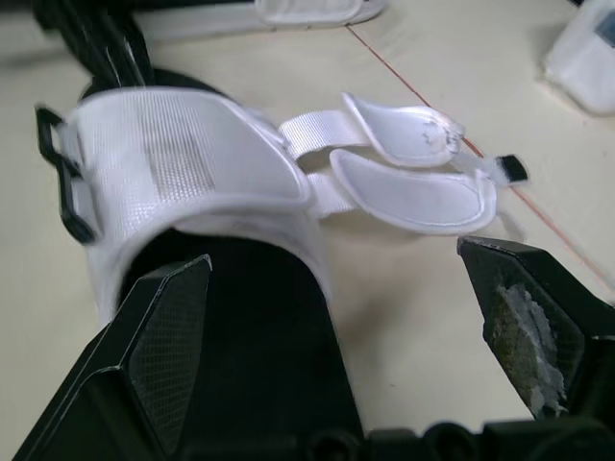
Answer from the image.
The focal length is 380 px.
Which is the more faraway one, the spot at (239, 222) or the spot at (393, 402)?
The spot at (393, 402), it's more distant.
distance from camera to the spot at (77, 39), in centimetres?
17.0 cm or so.
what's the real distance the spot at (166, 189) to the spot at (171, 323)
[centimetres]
Somewhere around 5.4 cm.
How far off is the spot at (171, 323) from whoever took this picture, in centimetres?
Roughly 7.5 cm.
